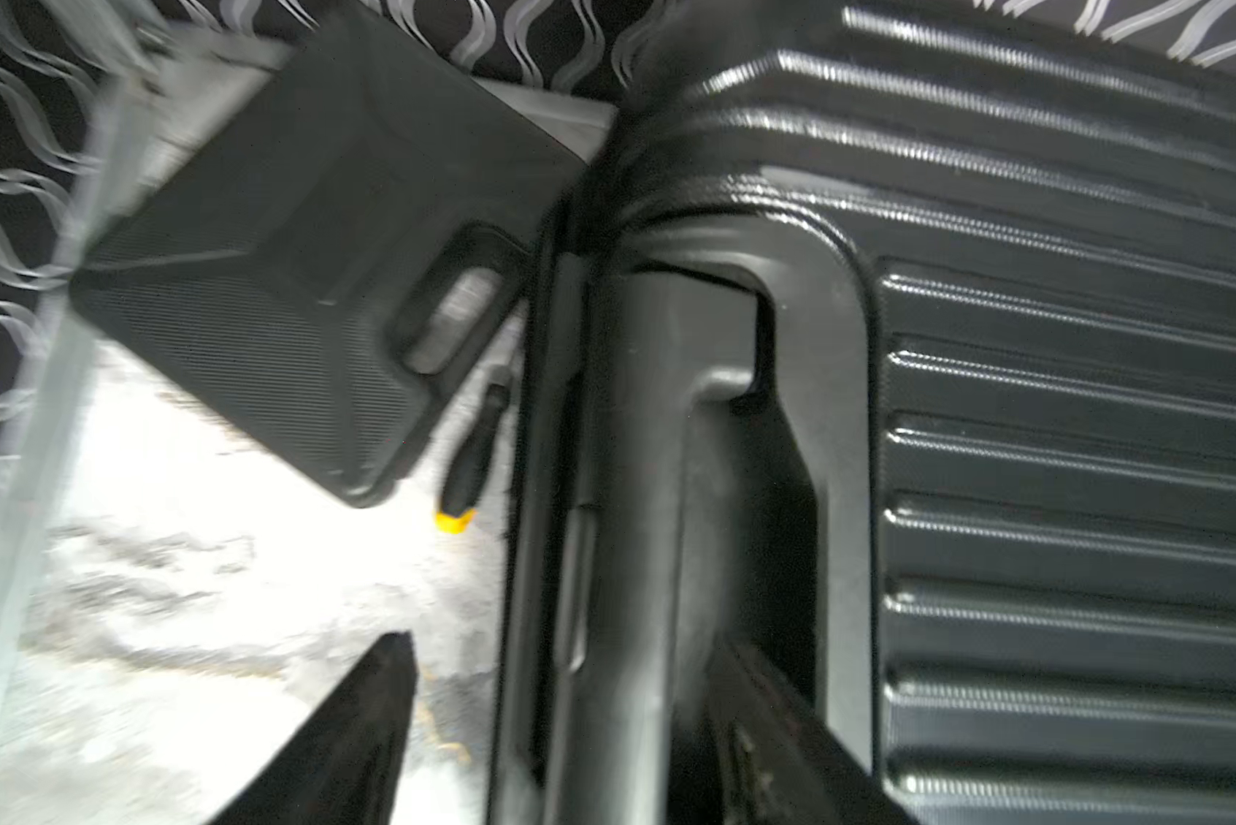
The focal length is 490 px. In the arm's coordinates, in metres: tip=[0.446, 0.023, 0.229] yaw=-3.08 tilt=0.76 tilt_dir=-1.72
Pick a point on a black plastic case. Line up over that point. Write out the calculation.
Black plastic case: at (962, 499)
Going straight down, the gripper lands at: (501, 580)
Offset right in the picture: about 0.107 m
Offset up in the picture: about 0.032 m
Picture right, in the arm's axes = (cos(yaw), sin(yaw)) = (cos(-3.08), sin(-3.08)) = (-0.998, -0.062)
Picture up, in the arm's axes = (-sin(yaw), cos(yaw)) = (0.062, -0.998)
Move = offset right * picture right + offset up * picture up = 0.107 * (-0.998, -0.062) + 0.032 * (0.062, -0.998) = (-0.105, -0.039) m
New position = tip + move = (0.446, 0.023) + (-0.105, -0.039) = (0.341, -0.016) m
Distance to move = sqrt((-0.105)^2 + (-0.039)^2) = 0.112 m
Lined up already (within 0.02 m)? 0.112 >= 0.02, so no
